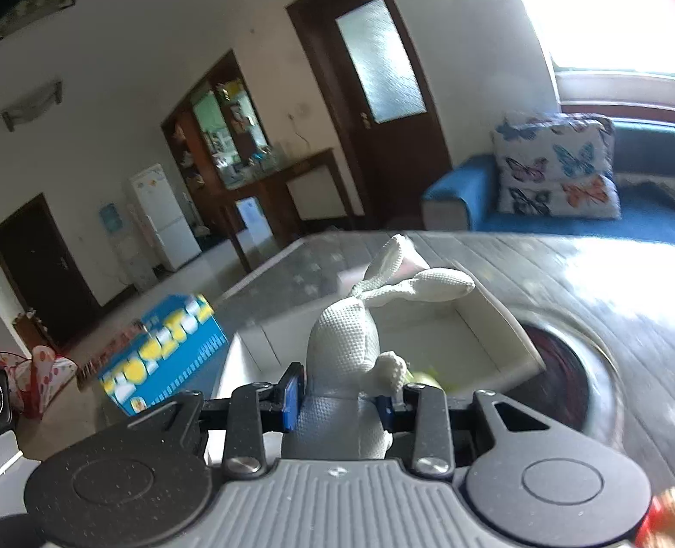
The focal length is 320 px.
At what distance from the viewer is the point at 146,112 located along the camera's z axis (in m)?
3.582

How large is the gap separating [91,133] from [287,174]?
131.20 inches

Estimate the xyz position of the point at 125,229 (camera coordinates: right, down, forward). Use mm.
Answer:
(-2827, -640, 3620)

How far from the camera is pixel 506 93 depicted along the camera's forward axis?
1.376m

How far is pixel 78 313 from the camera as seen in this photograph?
3.283 metres

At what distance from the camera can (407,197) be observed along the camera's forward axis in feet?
7.776

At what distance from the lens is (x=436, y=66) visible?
5.044 ft

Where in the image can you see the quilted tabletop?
(597, 280)

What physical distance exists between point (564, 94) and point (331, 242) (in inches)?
79.64

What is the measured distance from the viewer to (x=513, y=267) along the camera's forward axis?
0.416 m

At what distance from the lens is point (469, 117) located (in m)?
1.595

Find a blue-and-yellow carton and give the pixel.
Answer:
[165,349]

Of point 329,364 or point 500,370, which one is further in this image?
point 500,370

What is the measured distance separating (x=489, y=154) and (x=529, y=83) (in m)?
0.499

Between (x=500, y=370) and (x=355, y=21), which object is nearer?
(x=500, y=370)

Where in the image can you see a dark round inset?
[562, 371]

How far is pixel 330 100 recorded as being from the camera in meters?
2.164

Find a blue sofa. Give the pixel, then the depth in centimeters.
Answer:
(463, 198), 114.0 centimeters

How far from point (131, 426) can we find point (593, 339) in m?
0.374

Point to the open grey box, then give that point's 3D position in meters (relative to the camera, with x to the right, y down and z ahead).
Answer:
(506,315), at (0.145, 0.033, 0.247)

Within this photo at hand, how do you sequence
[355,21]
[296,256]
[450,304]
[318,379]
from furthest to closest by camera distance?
[355,21], [296,256], [450,304], [318,379]

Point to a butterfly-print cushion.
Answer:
[554, 168]

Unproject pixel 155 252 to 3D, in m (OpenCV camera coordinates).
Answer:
(-2.427, -0.319, 3.808)
